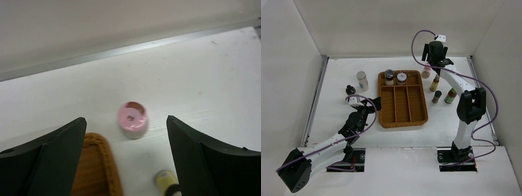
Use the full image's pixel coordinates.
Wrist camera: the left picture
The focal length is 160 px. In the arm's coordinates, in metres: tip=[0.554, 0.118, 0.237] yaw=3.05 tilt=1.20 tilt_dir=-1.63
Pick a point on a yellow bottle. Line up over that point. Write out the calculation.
Yellow bottle: at (165, 179)
Spot straight below the gripper: (136, 139)
Error right in the picture ≈ 0.051 m
Error up in the picture ≈ -0.075 m
Picture right, in the arm's axes = (cos(yaw), sin(yaw)) = (cos(3.05), sin(3.05)) = (-0.996, 0.091)
Picture up, in the arm's axes = (-sin(yaw), cos(yaw)) = (-0.091, -0.996)
Move = error right × picture right + error up × picture up = 0.051 × (-0.996, 0.091) + (-0.075) × (-0.091, -0.996) = (-0.044, 0.079) m
Target = tip + move = (0.554, 0.118) + (-0.044, 0.079) = (0.510, 0.197) m
Length of the move = √((-0.044)² + 0.079²) = 0.090 m
Lined up to begin with (within 0.02 m)? 0.090 ≥ 0.02, so no
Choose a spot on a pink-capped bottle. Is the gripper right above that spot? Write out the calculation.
Pink-capped bottle: at (132, 118)
Spot straight below the gripper: (136, 139)
Error right in the picture ≈ -0.001 m
Error up in the picture ≈ 0.023 m
Picture right, in the arm's axes = (cos(yaw), sin(yaw)) = (cos(3.05), sin(3.05)) = (-0.996, 0.091)
Picture up, in the arm's axes = (-sin(yaw), cos(yaw)) = (-0.091, -0.996)
Move = error right × picture right + error up × picture up = -0.001 × (-0.996, 0.091) + 0.023 × (-0.091, -0.996) = (-0.001, -0.023) m
Target = tip + move = (0.554, 0.118) + (-0.001, -0.023) = (0.553, 0.095) m
Length of the move = √((-0.001)² + (-0.023)²) = 0.023 m
Lined up (within 0.02 m)? 0.023 ≥ 0.02, so no
